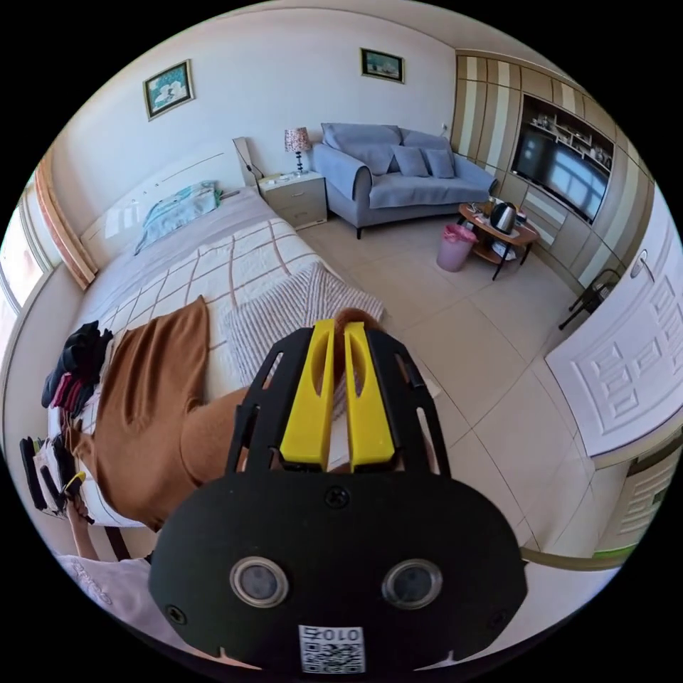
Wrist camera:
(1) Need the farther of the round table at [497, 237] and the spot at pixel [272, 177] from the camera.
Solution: the spot at pixel [272, 177]
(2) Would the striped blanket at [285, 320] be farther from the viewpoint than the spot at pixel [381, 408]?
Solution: yep
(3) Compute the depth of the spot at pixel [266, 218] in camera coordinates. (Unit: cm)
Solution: about 85.8 cm
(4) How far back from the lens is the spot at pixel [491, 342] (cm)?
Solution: about 109.0 cm
